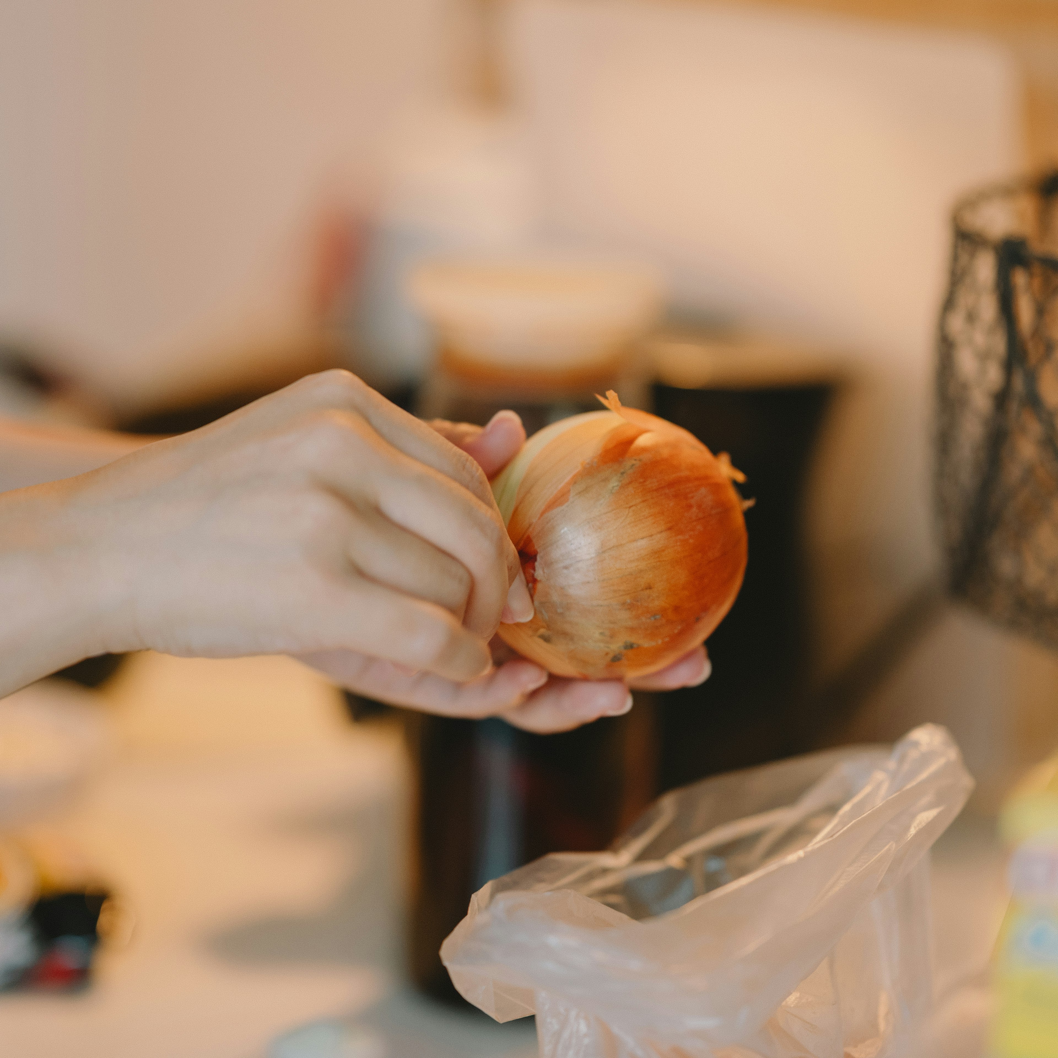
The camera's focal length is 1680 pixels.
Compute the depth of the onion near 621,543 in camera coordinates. 48.2cm.
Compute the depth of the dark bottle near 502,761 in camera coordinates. 60.7cm.
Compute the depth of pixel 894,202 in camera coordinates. 77.8cm.
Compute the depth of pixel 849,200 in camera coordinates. 79.4cm.
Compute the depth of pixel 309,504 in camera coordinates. 43.5cm.
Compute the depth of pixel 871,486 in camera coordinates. 81.1cm.
